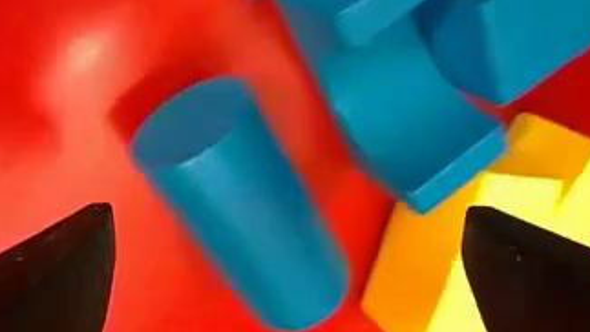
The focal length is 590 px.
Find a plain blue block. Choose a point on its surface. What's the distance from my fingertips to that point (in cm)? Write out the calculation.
Where the fingertips would meet: pixel (292, 231), depth ≈ 11.0 cm
Plain blue block: pixel (214, 165), depth ≈ 11.9 cm
Ahead = object depth − fingertip depth = 11.9 − 11.0 = 0.9 cm
Right of the fingertips ≈ -1.5 cm
Down from the fingertips ≈ -1.2 cm
Distance = √(ahead² + right² + down²) = √(0.9² + (-1.5)² + (-1.2)²) = 2.1 cm
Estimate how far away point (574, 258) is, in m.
0.081
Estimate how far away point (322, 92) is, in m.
0.155
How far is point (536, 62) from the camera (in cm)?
15.1
